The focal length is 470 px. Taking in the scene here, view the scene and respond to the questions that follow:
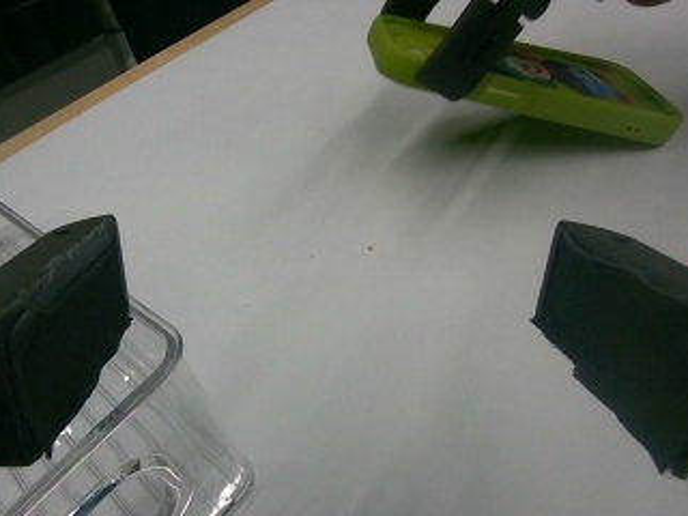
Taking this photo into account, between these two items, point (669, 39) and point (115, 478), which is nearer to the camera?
point (115, 478)

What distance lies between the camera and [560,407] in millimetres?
160

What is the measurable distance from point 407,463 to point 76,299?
0.12 meters

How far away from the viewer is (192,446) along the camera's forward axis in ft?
0.53

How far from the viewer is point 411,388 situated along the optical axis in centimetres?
17.1

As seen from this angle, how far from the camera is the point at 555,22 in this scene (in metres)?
0.38

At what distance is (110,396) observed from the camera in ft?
0.59

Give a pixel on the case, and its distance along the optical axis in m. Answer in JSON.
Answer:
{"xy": [555, 89], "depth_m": 0.230}

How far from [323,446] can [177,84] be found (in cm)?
37.1

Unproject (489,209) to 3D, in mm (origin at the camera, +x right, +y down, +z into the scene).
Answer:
(70, -23, 234)

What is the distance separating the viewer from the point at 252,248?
238 mm

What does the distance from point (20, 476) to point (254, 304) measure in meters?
0.11

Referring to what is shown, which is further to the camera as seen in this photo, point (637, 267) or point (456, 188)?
point (456, 188)

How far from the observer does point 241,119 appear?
0.35 meters

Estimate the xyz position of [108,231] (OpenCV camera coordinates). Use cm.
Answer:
(-4.4, -0.5, 8.3)

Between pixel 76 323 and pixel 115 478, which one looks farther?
pixel 115 478

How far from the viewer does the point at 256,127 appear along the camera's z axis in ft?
1.09

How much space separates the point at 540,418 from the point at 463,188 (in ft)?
0.42
